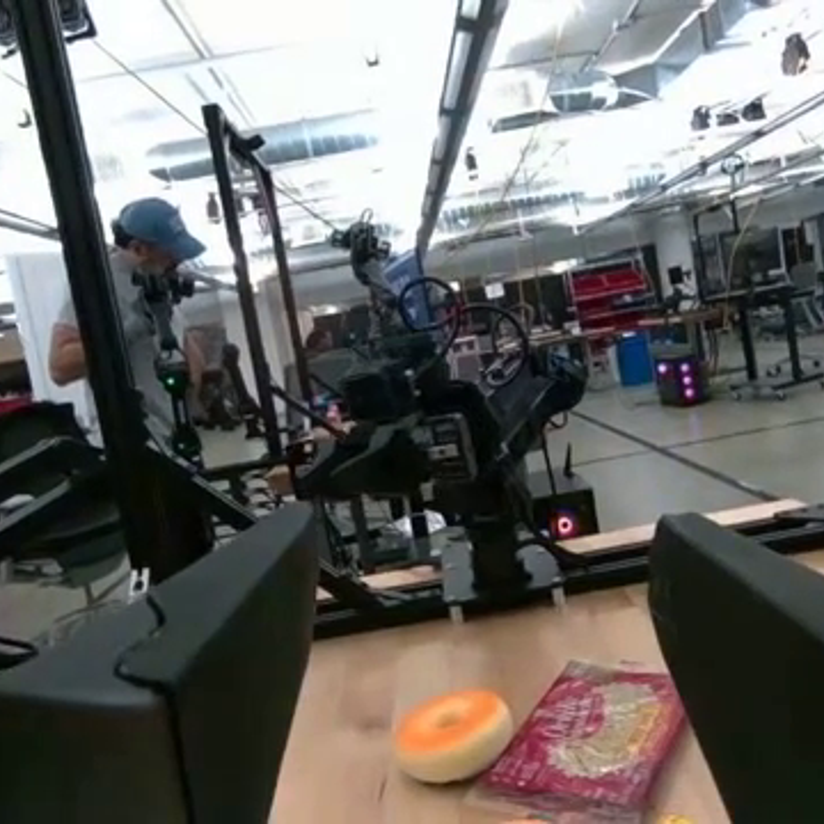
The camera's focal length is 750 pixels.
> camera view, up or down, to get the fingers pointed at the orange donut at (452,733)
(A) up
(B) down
(B) down
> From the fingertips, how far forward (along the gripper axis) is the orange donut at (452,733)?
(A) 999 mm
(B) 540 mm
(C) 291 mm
(C) 291 mm
